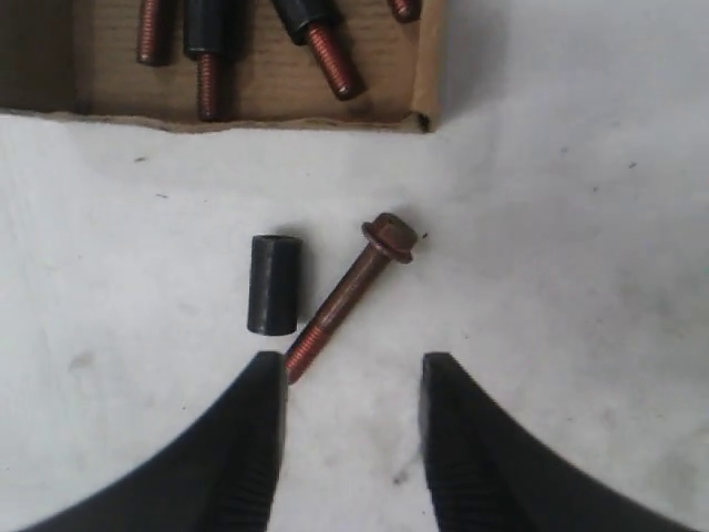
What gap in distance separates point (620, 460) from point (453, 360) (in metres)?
0.109

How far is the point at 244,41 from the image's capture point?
20.0cm

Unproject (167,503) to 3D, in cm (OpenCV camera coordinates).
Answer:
(-2.2, 3.1, 6.4)

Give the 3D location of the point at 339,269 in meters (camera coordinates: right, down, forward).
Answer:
(-0.005, 0.010, 0.200)

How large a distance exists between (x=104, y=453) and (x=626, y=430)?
0.662 ft

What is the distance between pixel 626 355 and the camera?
180 millimetres

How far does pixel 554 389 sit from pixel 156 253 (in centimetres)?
15.7

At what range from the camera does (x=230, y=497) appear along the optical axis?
71 millimetres

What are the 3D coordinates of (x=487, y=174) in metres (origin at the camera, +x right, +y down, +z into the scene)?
(0.046, -0.023, 0.187)

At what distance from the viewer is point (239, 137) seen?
0.206 metres

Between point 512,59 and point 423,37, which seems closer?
point 423,37

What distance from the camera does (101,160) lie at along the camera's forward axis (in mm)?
220

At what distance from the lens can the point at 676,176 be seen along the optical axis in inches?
6.84

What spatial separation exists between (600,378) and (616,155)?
74mm

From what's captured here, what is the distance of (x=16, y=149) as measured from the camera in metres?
0.229

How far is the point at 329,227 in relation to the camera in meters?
0.200

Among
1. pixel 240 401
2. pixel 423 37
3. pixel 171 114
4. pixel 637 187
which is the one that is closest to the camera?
pixel 240 401

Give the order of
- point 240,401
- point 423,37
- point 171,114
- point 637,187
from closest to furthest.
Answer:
point 240,401 < point 423,37 < point 637,187 < point 171,114

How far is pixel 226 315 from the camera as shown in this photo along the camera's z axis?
0.212 metres

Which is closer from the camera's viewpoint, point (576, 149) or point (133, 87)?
point (576, 149)

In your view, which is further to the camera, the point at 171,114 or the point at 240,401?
the point at 171,114

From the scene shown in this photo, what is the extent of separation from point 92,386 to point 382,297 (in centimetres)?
12.9

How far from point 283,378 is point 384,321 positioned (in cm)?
9.0
